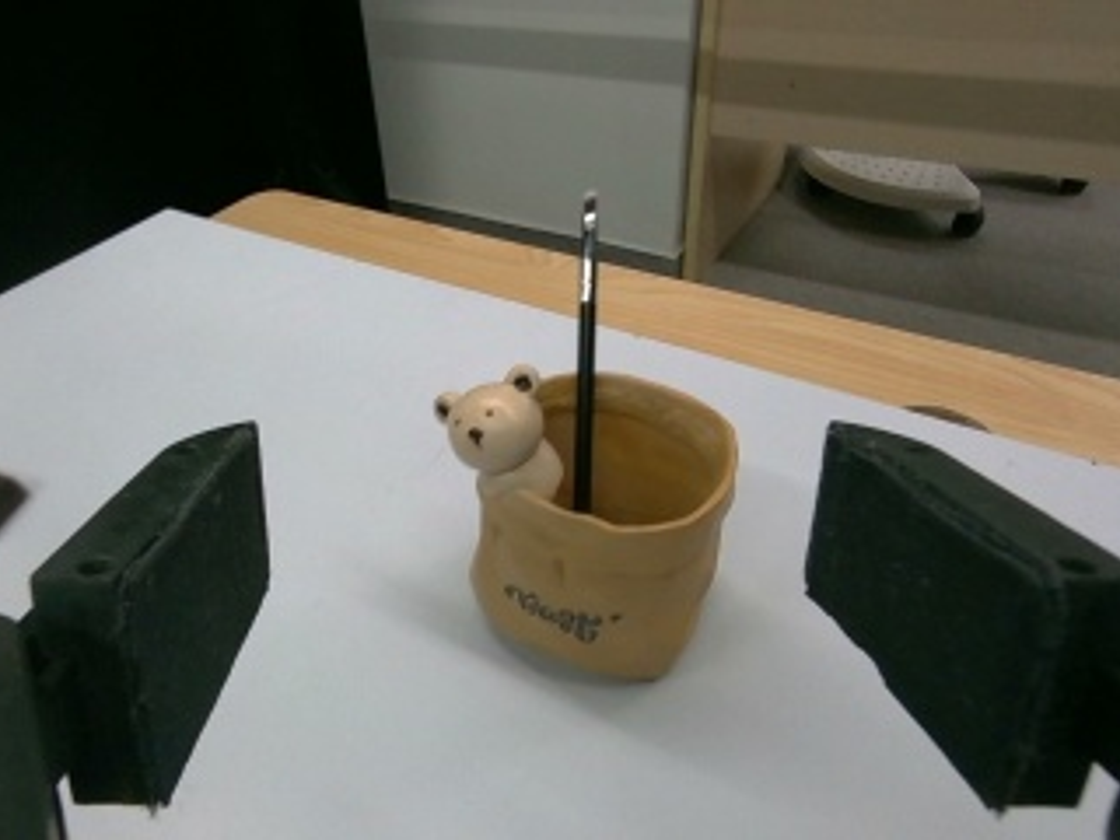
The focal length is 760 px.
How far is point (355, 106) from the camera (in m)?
1.505
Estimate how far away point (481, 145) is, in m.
1.613
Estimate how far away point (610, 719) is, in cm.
24.3
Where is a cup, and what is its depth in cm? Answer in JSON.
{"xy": [593, 579], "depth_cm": 21.8}
